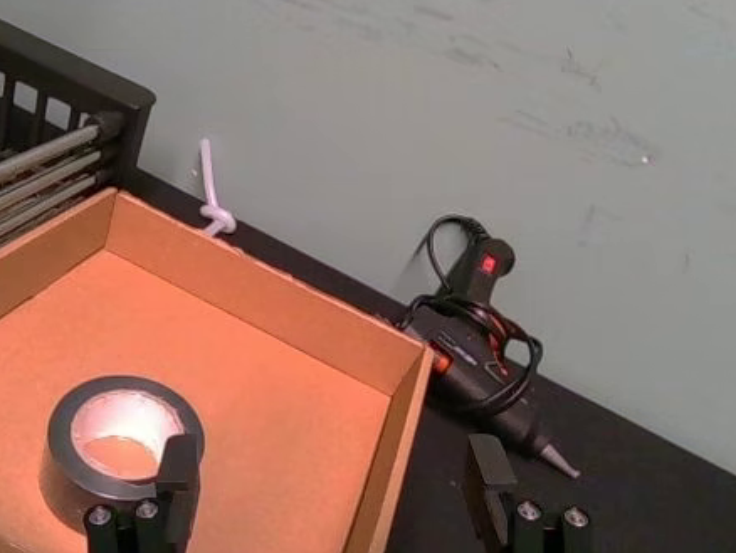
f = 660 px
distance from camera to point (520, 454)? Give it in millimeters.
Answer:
375 mm.
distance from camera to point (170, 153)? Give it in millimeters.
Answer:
472 mm.
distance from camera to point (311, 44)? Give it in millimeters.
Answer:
412 mm.
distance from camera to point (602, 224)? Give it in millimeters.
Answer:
411 mm.
